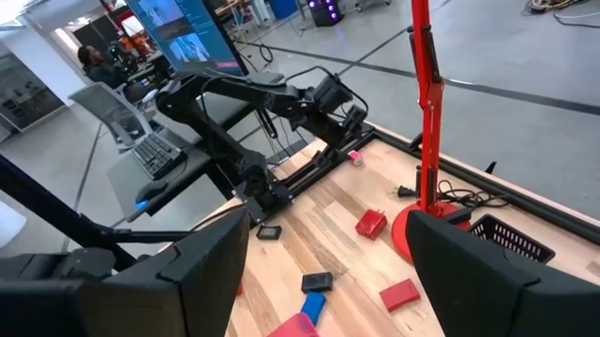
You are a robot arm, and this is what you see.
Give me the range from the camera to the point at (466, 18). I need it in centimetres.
Roughly 330.8 cm

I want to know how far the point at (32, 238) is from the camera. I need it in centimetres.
Roughly 343.9 cm

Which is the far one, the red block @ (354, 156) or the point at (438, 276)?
The red block @ (354, 156)

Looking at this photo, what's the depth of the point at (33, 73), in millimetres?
Roughly 4899 mm

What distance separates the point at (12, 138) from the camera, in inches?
Roughly 219.7 in

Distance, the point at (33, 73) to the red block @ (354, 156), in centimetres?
Roughly 624.5 cm

